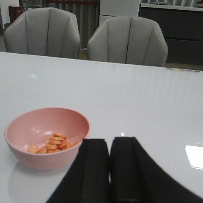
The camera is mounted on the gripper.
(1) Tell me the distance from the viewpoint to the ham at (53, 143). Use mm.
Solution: Depth: 367 mm.
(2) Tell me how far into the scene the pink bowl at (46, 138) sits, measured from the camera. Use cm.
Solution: Maybe 40.0 cm.
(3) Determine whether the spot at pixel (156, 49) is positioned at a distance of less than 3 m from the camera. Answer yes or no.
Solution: yes
